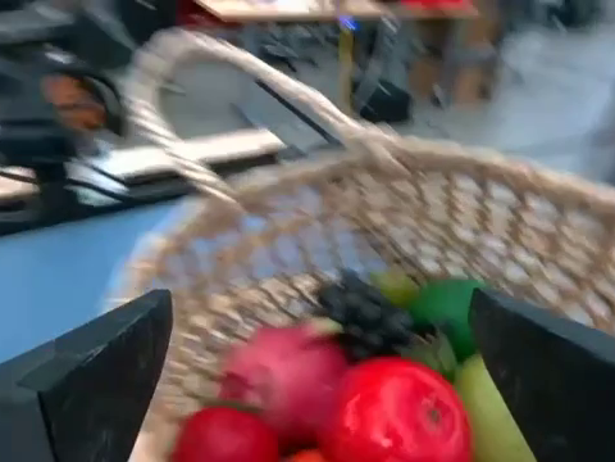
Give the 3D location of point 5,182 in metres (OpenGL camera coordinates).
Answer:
(-0.394, 0.063, -0.514)

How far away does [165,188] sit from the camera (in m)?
0.575

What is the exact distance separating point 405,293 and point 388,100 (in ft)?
9.437

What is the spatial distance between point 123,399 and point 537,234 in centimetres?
28.8

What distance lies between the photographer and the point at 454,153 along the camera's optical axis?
0.885ft

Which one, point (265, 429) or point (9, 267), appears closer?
point (265, 429)

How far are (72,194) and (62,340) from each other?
0.525 metres

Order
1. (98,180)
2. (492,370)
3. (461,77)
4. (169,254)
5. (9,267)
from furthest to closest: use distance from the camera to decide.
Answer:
(461,77) → (98,180) → (9,267) → (169,254) → (492,370)

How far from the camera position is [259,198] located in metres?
0.263

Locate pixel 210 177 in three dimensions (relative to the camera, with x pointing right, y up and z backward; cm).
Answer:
(-5.7, 3.1, -23.9)

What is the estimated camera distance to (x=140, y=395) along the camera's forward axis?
8.5 cm

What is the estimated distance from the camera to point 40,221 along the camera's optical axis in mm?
501

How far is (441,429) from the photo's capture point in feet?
0.665

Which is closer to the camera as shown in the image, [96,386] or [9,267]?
[96,386]

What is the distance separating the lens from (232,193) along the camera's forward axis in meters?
0.244

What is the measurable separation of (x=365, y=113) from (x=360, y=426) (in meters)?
3.008

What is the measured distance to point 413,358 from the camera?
0.870 ft
